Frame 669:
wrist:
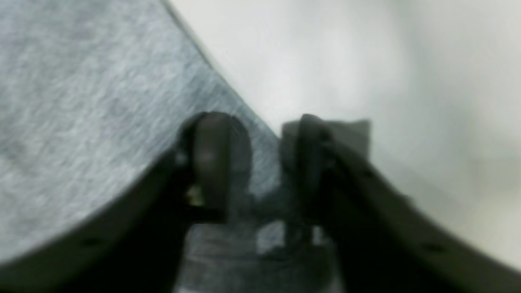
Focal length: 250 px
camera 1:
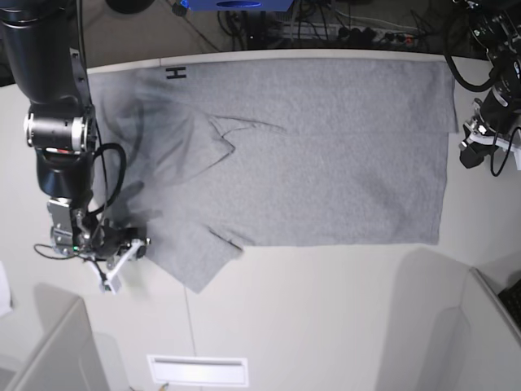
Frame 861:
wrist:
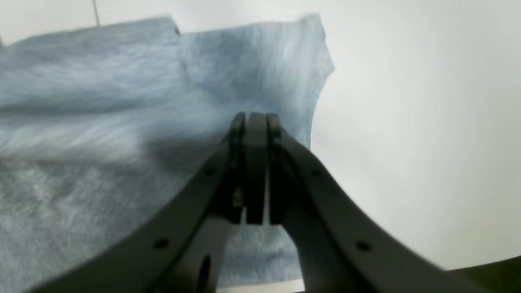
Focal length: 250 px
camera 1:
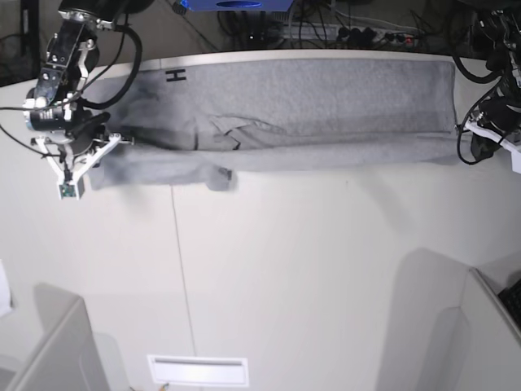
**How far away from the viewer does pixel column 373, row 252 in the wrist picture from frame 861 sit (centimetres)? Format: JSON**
{"estimate_cm": 5.5}

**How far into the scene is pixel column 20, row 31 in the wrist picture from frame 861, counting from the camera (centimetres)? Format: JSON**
{"estimate_cm": 19.0}

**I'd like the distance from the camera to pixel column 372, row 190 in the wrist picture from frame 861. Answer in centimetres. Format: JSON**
{"estimate_cm": 22.8}

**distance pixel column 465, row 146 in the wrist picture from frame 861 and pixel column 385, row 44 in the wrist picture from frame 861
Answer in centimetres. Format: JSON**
{"estimate_cm": 11.8}

